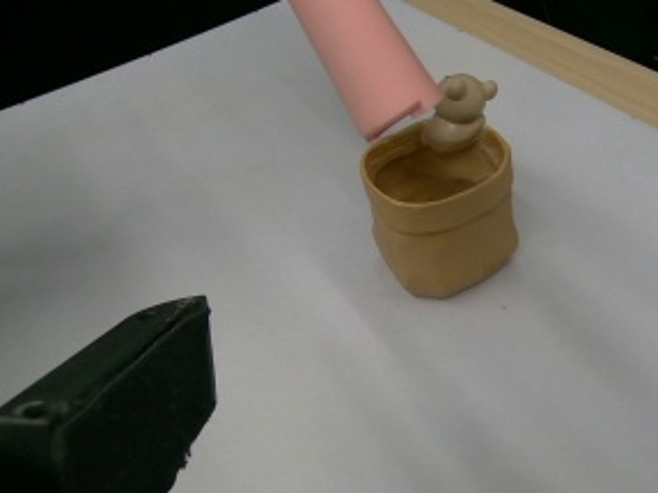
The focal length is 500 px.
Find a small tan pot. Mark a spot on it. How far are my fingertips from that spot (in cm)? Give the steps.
Where the fingertips would meet: at (444, 304), depth ≈ 11.2 cm
Small tan pot: at (441, 212), depth ≈ 23.9 cm
Ahead = object depth - fingertip depth = 23.9 - 11.2 = 12.7 cm
Right of the fingertips ≈ 0.9 cm
Down from the fingertips ≈ -3.7 cm
Straight-line distance = √(ahead² + right² + down²) = √(12.7² + 0.9² + (-3.7)²) = 13.3 cm
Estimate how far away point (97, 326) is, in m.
0.308
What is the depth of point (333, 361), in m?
0.275
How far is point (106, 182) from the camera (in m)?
0.395
